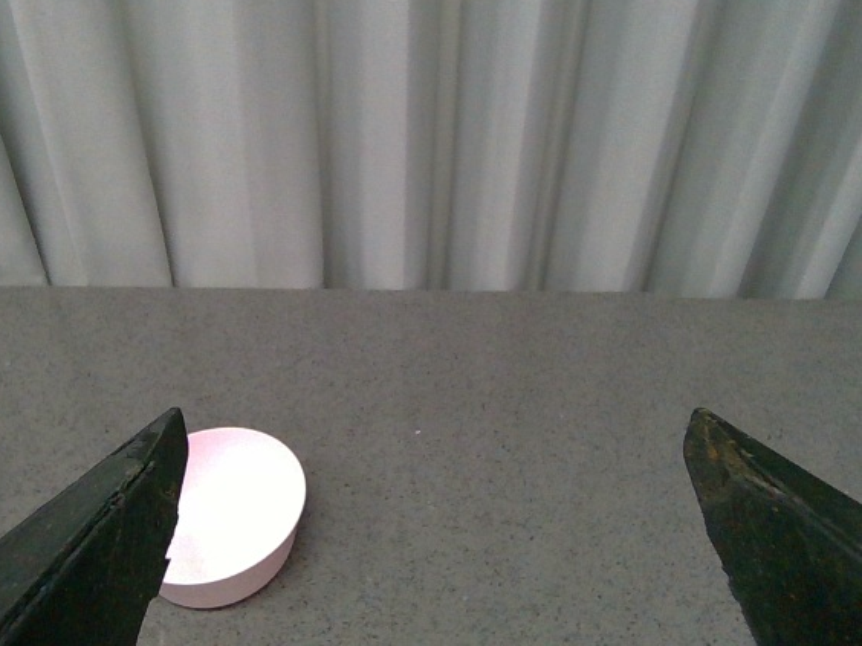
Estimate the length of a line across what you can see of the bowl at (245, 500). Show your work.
Actual size ≈ 11.8 cm
Edge pixels: (221, 607), (254, 430)
Apparent size = √((254 − 221)² + (607 − 430)²) = 180 px
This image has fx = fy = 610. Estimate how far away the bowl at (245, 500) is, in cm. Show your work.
Distance = focal length × actual size / apparent size = 610 × 11.8 / 180 = 40.0 cm
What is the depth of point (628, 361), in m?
0.589
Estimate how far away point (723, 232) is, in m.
0.674
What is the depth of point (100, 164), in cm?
62.0
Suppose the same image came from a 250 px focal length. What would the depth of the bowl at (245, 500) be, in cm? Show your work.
Distance = focal length × actual size / apparent size = 250 × 11.8 / 180 = 16.4 cm
